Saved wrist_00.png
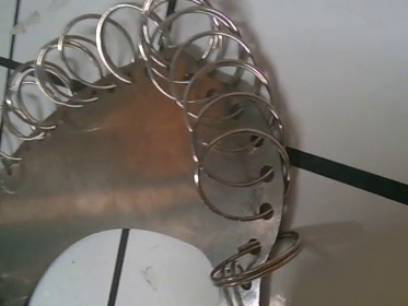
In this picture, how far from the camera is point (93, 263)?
approx. 15 cm
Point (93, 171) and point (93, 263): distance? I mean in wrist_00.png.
approx. 3 cm
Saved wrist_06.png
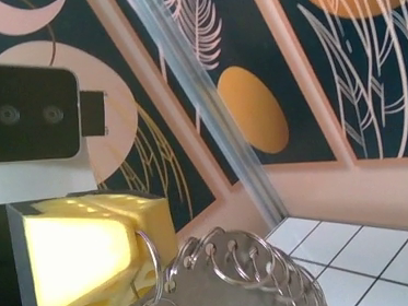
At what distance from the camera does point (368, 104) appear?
approx. 57 cm
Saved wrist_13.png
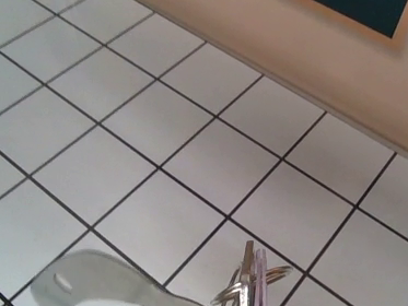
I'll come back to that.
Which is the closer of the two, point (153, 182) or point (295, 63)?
point (153, 182)
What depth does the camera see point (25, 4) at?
approx. 68 cm
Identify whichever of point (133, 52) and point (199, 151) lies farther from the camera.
point (133, 52)
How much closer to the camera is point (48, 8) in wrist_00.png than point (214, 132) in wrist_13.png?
34 cm
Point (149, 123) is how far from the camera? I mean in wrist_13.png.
approx. 53 cm
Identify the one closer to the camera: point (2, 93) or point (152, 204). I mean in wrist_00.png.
point (152, 204)
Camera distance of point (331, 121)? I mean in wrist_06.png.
approx. 65 cm
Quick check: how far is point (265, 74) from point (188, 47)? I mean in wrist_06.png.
approx. 19 cm
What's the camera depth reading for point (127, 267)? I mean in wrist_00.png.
approx. 14 cm
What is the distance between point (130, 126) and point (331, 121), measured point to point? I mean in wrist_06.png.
approx. 36 cm
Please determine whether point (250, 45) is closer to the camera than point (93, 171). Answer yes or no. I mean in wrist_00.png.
yes
